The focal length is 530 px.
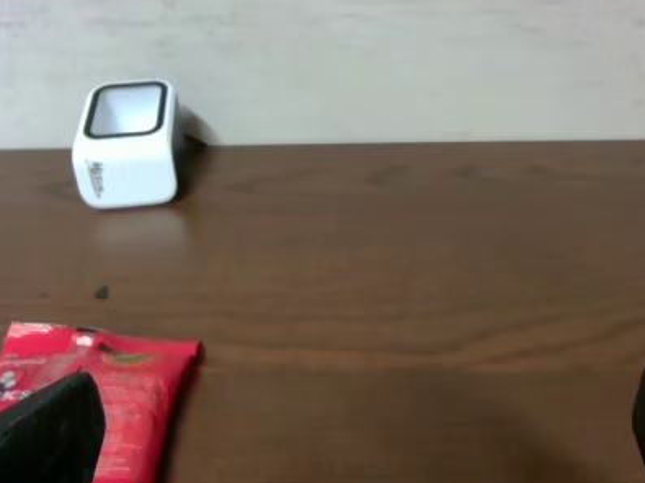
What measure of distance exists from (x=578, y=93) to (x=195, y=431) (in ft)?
1.673

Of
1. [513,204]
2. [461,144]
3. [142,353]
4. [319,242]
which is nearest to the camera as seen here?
[142,353]

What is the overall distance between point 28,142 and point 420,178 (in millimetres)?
465

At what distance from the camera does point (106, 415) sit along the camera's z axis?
26.3 centimetres

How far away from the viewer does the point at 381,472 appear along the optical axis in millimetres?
263

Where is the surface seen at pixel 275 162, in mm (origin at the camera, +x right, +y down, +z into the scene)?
(-50, -86, 576)

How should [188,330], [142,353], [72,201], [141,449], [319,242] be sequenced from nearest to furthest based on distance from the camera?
[141,449] → [142,353] → [188,330] → [319,242] → [72,201]

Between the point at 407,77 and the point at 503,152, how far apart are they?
13.4 centimetres

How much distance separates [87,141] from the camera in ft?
1.592

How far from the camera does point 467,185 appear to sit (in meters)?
0.506

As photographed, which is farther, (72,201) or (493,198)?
(72,201)

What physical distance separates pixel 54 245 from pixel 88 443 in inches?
16.21

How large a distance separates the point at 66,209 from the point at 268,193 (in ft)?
0.623

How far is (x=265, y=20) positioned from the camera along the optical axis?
544mm

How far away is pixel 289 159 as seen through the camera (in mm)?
582

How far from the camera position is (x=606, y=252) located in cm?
40.2

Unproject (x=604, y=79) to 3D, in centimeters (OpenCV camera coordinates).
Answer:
(30.5, -17.5, 54.4)

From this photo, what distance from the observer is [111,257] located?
17.38 inches

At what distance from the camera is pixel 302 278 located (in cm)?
40.1

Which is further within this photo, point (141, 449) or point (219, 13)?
point (219, 13)

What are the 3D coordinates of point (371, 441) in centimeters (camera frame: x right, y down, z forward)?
(2.6, 10.4, 27.9)

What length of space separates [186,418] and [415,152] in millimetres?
380

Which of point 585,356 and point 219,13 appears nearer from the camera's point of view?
point 585,356
